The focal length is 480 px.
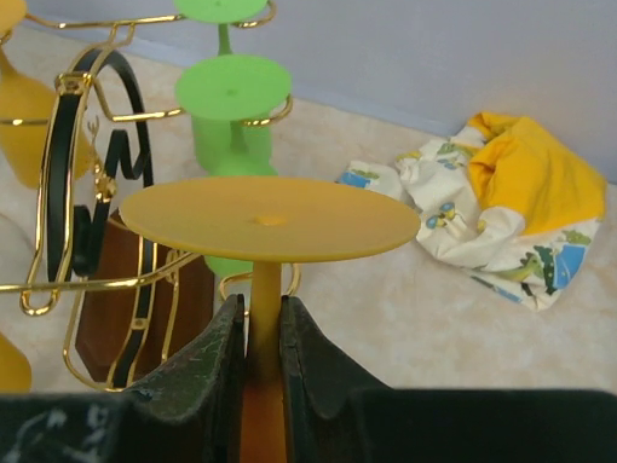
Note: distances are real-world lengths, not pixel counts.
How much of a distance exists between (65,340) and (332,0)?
51.1 centimetres

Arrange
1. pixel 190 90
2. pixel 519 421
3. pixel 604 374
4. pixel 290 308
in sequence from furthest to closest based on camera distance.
pixel 604 374, pixel 190 90, pixel 290 308, pixel 519 421

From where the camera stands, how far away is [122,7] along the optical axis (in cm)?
70.8

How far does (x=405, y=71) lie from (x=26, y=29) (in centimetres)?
61.2

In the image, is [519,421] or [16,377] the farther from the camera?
[16,377]

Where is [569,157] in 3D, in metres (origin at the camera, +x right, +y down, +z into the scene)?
(0.305, -0.086, 0.573)

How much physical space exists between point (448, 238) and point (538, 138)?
0.519 ft

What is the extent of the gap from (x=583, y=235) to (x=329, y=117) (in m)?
0.354

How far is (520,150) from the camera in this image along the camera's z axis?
0.530 metres

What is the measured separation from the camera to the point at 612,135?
25.13 inches

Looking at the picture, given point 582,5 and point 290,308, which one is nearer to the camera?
point 290,308

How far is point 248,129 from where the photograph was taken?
342mm

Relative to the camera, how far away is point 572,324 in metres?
0.538

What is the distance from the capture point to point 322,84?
71.0 centimetres

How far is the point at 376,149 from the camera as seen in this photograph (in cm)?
66.0

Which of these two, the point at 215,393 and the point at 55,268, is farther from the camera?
the point at 55,268

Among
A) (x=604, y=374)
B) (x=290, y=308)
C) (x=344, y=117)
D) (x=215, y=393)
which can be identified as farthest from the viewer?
(x=344, y=117)

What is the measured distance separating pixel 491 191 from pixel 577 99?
0.210m

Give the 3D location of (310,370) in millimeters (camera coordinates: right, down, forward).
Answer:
(0, 25, 86)

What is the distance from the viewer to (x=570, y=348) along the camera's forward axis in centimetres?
52.2

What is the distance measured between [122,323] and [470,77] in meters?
0.523

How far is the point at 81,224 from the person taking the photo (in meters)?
0.280

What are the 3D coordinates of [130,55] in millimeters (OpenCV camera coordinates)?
(-282, -279, 730)
